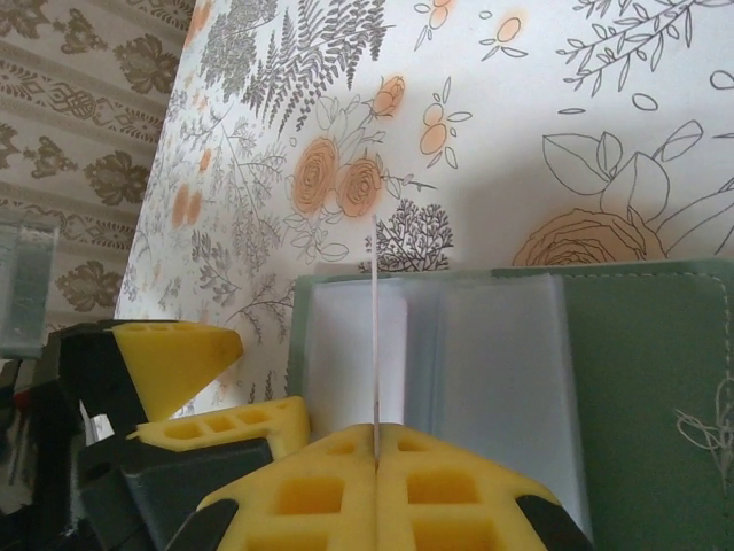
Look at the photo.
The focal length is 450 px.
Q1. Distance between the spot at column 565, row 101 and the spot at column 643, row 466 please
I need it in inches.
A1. ~3.8 inches

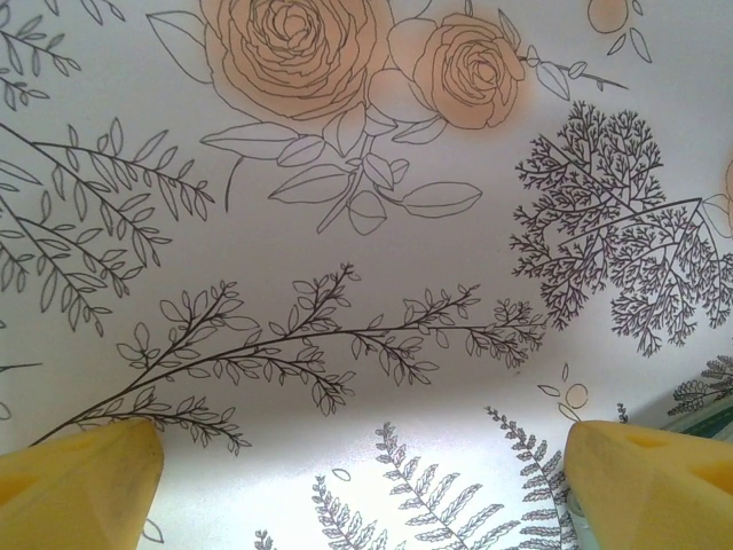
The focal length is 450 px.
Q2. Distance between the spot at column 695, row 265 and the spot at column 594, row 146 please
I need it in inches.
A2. ~2.0 inches

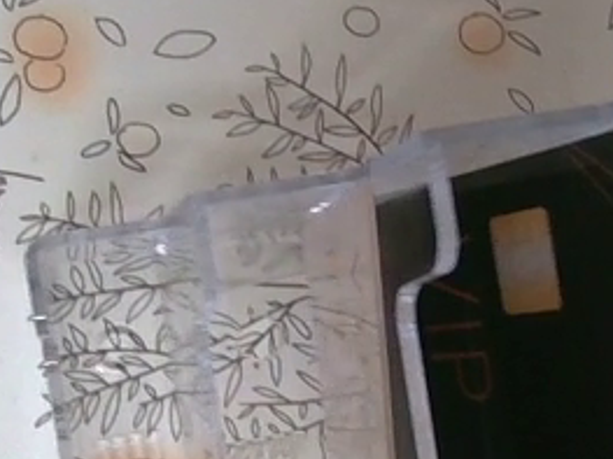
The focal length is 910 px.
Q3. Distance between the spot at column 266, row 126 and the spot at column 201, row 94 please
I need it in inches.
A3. ~0.5 inches

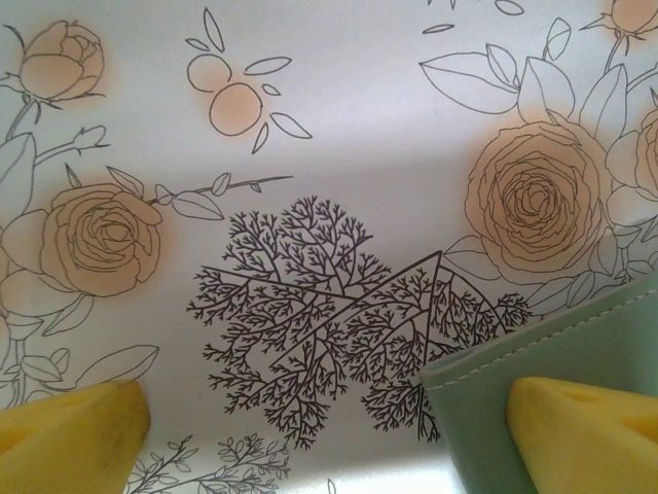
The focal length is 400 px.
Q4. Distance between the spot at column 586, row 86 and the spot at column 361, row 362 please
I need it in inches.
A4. ~3.5 inches

